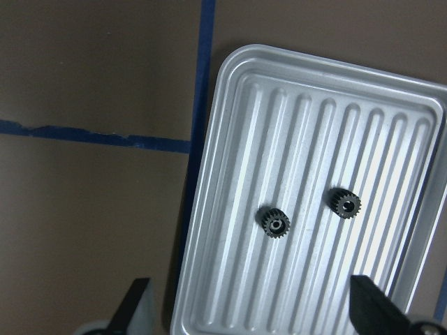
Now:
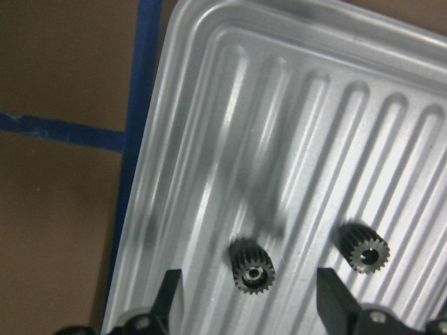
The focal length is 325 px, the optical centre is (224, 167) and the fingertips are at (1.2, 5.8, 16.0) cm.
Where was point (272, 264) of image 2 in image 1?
[287, 217]
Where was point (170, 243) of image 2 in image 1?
[221, 210]
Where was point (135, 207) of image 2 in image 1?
[200, 189]
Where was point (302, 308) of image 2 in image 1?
[310, 250]
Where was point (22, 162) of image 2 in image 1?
[128, 164]
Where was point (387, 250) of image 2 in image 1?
[359, 201]
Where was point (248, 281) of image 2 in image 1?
[273, 230]
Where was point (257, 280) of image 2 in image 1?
[278, 229]
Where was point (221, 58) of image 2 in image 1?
[246, 92]
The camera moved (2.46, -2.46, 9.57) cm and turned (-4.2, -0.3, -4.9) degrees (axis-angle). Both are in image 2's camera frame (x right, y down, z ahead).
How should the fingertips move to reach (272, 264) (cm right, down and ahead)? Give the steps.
Match in image 1: (287, 217)
Lens distortion: small
Without the rotation = (287, 217) rotated by (4.2, 0.3, 4.9) degrees = (285, 198)
Disparity in y = 198 - 264 = -66 px
Pixels from centre = 198 - 167 = 31 px
Depth = (focal length * move down - pixels from centre * move ahead) / disparity = (325 * (-2.46) - 31 * 9.57) / (-66) = (-799.5 - 296.67) / (-66) = -1096.17 / (-66) = 16.6 cm
Right of the camera = (x - centre x) * depth / focal length = (272 - 224) * 16.6 / 325 = 2.5 cm
Down from the camera = (y - centre y) * depth / focal length = (264 - 167) * 16.6 / 325 = 5.0 cm
Offset = (right, down, depth) - fingertips = (2.5, 5.0, 16.6) - (1.2, 5.8, 16.0) = (1.3, -0.8, 0.6) cm
Would the fingertips close on that exact spot? maybe
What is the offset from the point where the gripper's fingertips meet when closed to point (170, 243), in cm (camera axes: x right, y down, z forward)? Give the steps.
Match in image 1: (221, 210)
Lens distortion: small
Without the rotation = (221, 210) rotated by (4.2, 0.3, 4.9) degrees = (220, 186)
Disparity in y = 186 - 243 = -57 px
Pixels from centre = 186 - 167 = 19 px
Depth = (focal length * move down - pixels from centre * move ahead) / disparity = (325 * (-2.46) - 19 * 9.57) / (-57) = (-799.5 - 181.83) / (-57) = -981.33 / (-57) = 17.2 cm
Right of the camera = (x - centre x) * depth / focal length = (170 - 224) * 17.2 / 325 = -2.9 cm
Down from the camera = (y - centre y) * depth / focal length = (243 - 167) * 17.2 / 325 = 4.0 cm
Offset = (right, down, depth) - fingertips = (-2.9, 4.0, 17.2) - (1.2, 5.8, 16.0) = (-4.1, -1.8, 1.2) cm
Would the fingertips close on that exact spot? maybe
